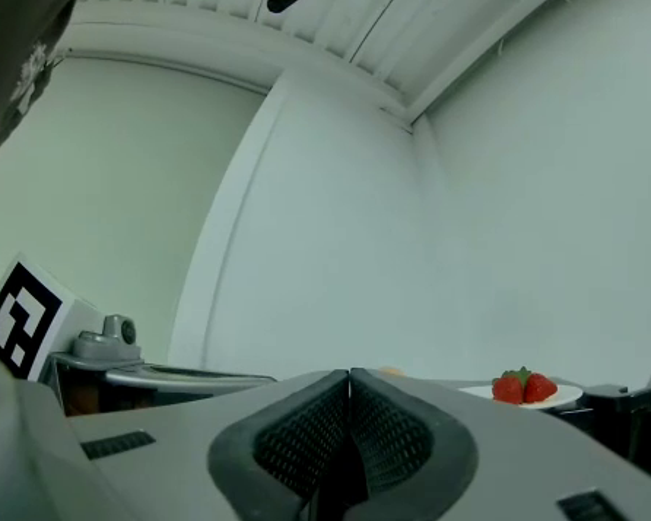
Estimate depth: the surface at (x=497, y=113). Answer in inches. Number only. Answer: 34.7
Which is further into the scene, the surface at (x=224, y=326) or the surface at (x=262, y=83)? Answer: surface at (x=262, y=83)
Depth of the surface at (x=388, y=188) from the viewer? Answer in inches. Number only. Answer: 45.2
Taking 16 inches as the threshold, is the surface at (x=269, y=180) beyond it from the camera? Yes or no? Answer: yes
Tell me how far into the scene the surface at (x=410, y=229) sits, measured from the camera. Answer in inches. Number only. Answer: 43.4
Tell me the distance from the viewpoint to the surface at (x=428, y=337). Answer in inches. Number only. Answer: 35.6
